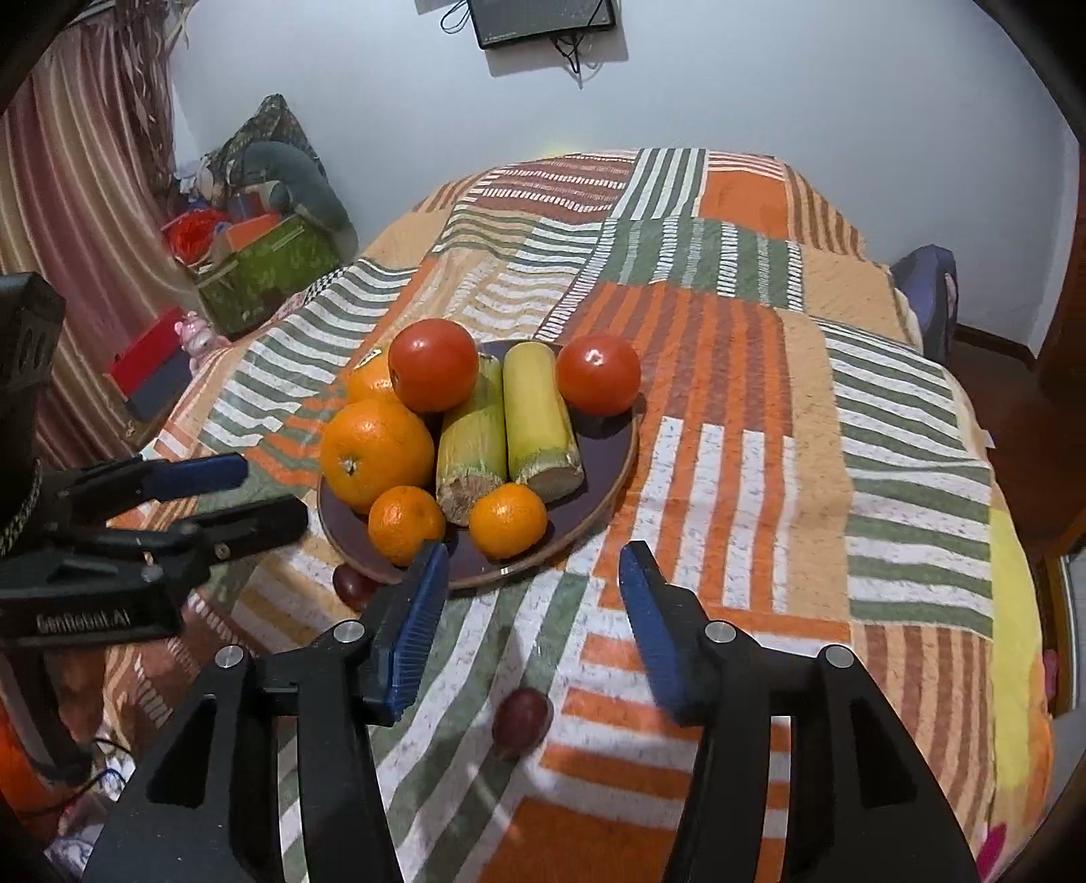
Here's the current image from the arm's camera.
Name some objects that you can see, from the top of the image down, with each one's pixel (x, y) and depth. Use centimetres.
green box: [238, 294]; 117.7 cm
pink plush toy: [197, 337]; 72.4 cm
red tomato: [433, 363]; 19.6 cm
red tomato: [599, 375]; 20.7 cm
orange fruit: [371, 377]; 23.5 cm
orange fruit: [372, 446]; 19.4 cm
brown plate: [607, 447]; 21.6 cm
corn cob: [472, 454]; 19.7 cm
corn cob: [544, 456]; 18.9 cm
orange fruit: [402, 518]; 17.8 cm
orange fruit: [512, 518]; 16.9 cm
dark red grape: [354, 589]; 18.3 cm
dark red grape: [522, 721]; 12.7 cm

